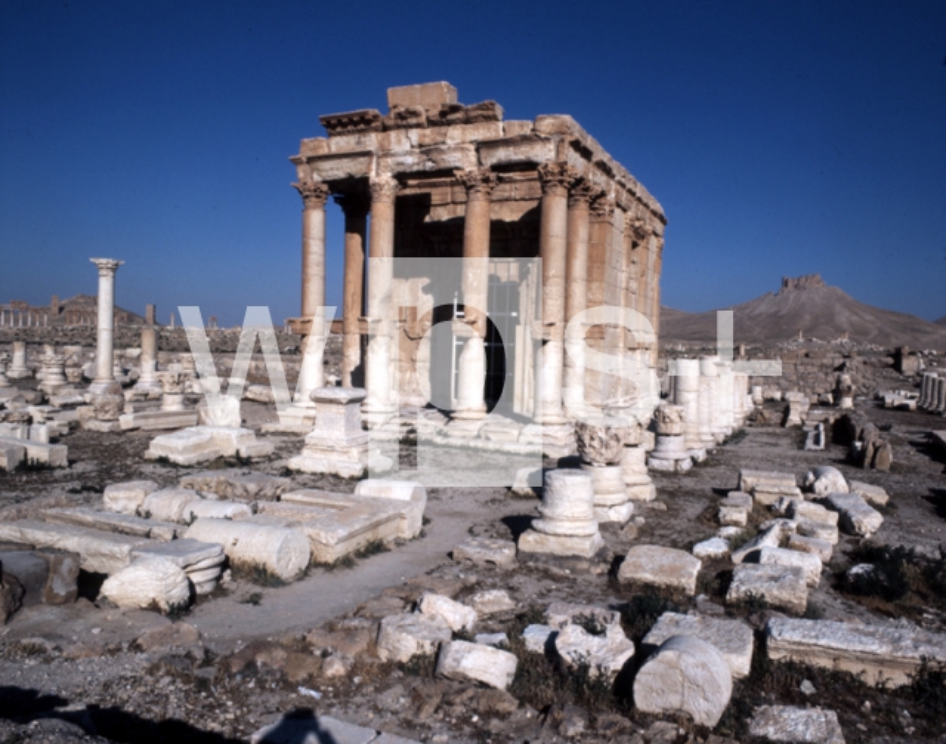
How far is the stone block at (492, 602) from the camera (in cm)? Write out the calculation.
Endpoints: (470, 605), (513, 599)
True size: about 35.3 cm
Apparent size = sqrt((513 - 470)^2 + (605 - 599)^2) = 43 px
Focal length: about 700 px
Distance = focal length * true size / apparent size = 700 * 35.3 / 43 = 574.7 cm
